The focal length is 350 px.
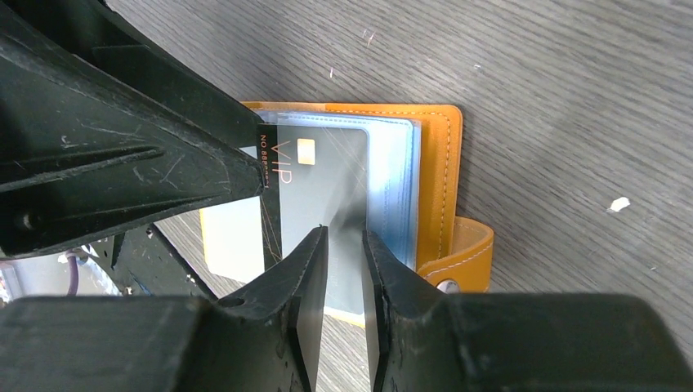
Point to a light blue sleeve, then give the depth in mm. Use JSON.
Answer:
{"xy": [396, 188], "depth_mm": 134}

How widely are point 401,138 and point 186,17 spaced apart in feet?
0.503

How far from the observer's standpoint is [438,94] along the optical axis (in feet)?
0.421

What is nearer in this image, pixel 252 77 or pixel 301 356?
pixel 301 356

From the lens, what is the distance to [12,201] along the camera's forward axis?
10.5 centimetres

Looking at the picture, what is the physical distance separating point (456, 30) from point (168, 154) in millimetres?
105

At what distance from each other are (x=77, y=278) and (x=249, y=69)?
326 millimetres

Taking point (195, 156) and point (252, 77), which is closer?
point (195, 156)

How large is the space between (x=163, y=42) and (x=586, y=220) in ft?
0.780

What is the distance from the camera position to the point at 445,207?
12.9 cm

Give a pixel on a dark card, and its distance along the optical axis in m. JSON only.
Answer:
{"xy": [322, 188], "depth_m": 0.151}

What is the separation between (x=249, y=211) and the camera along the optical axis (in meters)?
0.180

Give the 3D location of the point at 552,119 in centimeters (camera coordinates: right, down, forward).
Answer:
(6.4, -2.4, 11.0)

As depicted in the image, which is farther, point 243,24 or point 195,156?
point 243,24

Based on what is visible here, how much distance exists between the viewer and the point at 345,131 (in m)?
0.139

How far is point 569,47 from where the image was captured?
0.104 meters

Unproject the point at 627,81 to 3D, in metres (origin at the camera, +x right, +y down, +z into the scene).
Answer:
(0.078, -0.033, 0.098)

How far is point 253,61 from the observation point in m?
0.176

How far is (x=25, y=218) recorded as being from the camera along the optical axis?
4.24 inches

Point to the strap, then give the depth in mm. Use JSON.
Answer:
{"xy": [466, 253], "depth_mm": 120}
